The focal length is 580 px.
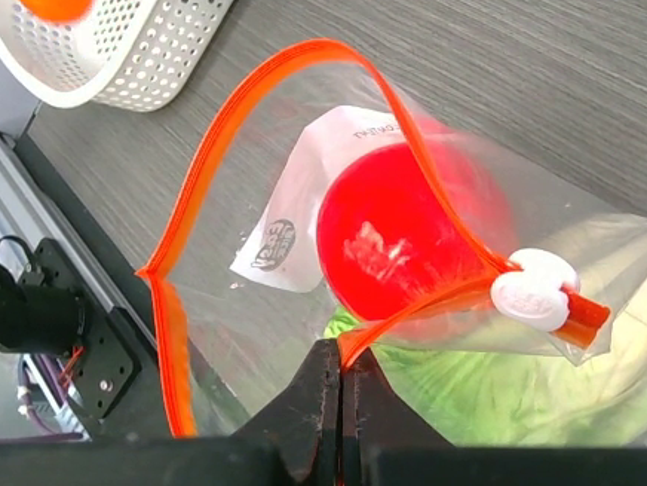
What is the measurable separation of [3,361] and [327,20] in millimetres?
485

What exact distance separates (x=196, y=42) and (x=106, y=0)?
0.179 metres

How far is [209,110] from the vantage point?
1.694 ft

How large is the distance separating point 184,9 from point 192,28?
1.9 cm

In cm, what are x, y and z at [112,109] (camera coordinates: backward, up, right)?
(-59.4, 13.0, -20.8)

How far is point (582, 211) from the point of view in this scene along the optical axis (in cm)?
32.8

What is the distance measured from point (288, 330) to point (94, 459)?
0.398 meters

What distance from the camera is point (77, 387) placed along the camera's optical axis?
1.773 feet

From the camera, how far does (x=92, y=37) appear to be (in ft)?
2.051

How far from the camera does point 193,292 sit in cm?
48.8

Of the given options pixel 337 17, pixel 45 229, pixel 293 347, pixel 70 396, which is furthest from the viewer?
pixel 45 229

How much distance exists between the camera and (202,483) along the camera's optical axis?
0.109 ft

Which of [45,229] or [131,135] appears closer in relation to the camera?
[131,135]

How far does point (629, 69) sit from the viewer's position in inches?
13.02

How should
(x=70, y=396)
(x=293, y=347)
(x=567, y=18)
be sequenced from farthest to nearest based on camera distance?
1. (x=70, y=396)
2. (x=293, y=347)
3. (x=567, y=18)

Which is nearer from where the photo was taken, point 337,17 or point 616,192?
point 616,192

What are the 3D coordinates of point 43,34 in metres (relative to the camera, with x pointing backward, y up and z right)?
(-0.601, 0.204, -0.275)

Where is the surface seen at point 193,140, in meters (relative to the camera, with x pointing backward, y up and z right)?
(-0.521, 0.088, -0.112)

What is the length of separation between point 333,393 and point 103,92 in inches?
17.44

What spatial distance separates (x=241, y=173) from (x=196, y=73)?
4.56 inches

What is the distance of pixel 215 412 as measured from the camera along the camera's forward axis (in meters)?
0.455

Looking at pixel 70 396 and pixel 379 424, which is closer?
pixel 379 424

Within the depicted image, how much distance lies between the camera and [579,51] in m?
0.348
